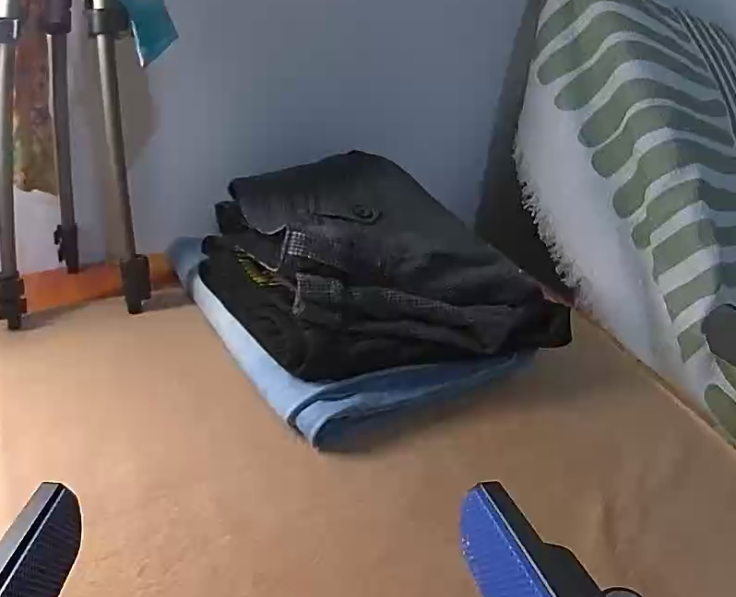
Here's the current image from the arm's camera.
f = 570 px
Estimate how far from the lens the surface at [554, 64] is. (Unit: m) 0.601 m
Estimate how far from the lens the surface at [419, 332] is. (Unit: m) 0.389 m
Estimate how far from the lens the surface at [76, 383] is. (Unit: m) 0.362 m
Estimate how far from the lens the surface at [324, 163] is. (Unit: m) 0.549 m
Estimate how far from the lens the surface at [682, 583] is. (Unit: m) 0.301 m
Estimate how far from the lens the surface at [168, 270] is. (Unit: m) 0.524 m
